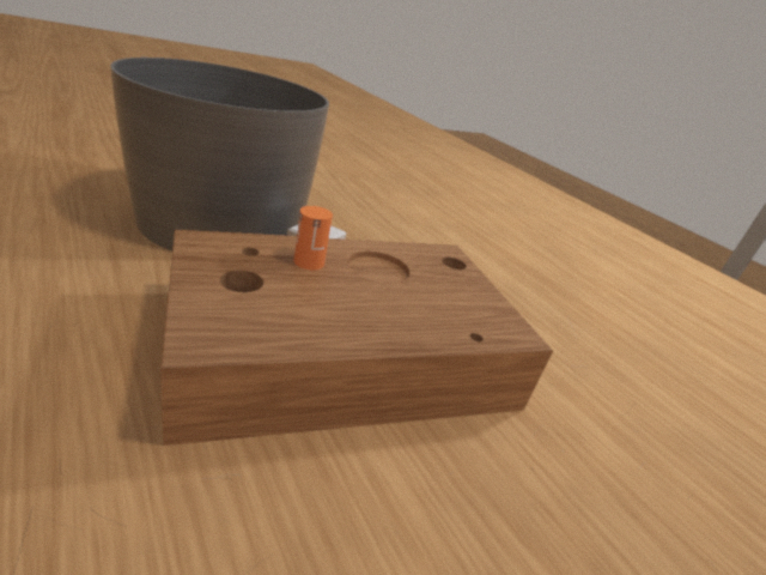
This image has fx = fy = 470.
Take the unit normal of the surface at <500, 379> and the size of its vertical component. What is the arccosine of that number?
approx. 90 deg
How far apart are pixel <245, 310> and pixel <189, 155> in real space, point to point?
approx. 4.8 inches
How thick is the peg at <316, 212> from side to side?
approx. 0.7 inches
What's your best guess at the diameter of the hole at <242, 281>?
approx. 0.8 inches
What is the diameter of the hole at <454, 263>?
approx. 0.6 inches
